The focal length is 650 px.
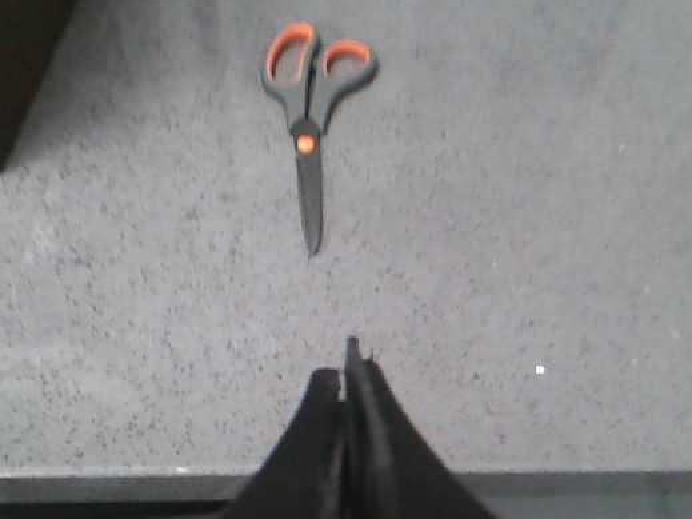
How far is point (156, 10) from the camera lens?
480mm

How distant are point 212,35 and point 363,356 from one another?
0.903ft

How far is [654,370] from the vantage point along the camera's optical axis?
1.079 ft

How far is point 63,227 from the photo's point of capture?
0.35 meters

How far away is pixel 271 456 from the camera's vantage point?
0.09 m

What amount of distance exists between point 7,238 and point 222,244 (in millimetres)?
113

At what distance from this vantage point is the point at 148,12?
0.48 meters

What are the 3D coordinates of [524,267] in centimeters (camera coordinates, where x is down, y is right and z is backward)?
(0.4, 9.7, -36.0)

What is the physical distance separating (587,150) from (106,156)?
0.976ft

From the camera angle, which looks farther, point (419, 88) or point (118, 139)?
point (419, 88)

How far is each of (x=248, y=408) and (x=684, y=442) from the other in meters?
0.20

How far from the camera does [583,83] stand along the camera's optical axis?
45.8cm

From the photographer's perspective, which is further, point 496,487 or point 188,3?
point 188,3

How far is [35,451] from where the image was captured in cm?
28.6

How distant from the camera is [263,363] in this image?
31.7 centimetres

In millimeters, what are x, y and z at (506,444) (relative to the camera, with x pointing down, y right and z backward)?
(83, 72, -301)

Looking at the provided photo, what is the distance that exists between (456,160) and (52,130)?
248mm

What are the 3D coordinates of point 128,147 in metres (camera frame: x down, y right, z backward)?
(-0.068, -0.131, -0.394)

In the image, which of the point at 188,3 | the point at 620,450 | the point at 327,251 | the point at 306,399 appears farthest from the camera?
the point at 188,3

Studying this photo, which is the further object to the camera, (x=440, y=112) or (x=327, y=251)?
(x=440, y=112)

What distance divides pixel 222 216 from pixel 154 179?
0.05 m

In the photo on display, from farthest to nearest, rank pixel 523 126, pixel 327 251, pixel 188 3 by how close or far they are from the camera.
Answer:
pixel 188 3 → pixel 523 126 → pixel 327 251

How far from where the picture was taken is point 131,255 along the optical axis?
1.142 feet
